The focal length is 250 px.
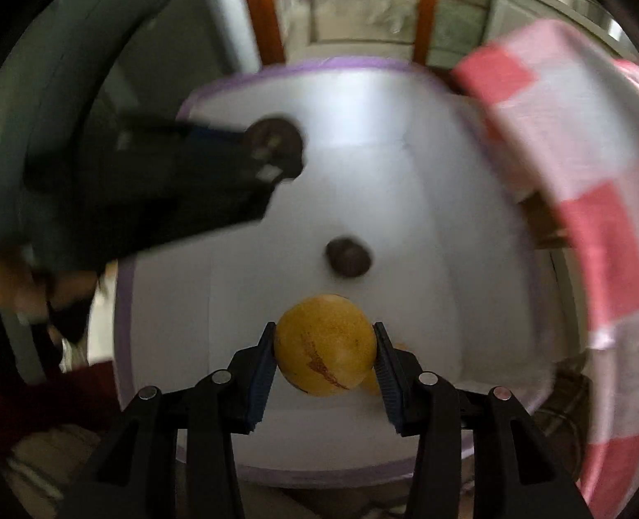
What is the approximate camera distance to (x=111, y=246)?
4.3cm

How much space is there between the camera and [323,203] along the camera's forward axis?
276 mm

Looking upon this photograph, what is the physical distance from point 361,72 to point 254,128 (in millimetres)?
161

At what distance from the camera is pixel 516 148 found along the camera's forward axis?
0.09 meters

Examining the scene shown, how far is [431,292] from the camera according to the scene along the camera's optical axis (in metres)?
0.23

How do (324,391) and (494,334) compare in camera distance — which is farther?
(494,334)

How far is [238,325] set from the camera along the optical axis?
23.2 centimetres

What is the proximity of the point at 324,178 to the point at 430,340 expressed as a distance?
0.21 metres

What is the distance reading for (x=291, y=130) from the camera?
0.471 feet

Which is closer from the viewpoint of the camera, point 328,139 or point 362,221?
point 362,221

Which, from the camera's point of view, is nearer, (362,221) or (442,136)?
(442,136)

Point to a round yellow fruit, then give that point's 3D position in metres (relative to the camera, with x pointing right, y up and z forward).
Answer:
[325, 350], at (0.002, -0.034, 0.091)

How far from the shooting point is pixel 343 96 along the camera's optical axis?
24.2cm

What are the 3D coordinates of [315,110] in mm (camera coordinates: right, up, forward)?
(-5, 171, 256)

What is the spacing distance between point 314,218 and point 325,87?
148 mm

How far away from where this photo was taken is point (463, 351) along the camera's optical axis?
20.2 centimetres

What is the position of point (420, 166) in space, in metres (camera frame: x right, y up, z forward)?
(0.118, 0.110, 0.268)

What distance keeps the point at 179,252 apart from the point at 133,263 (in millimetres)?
62
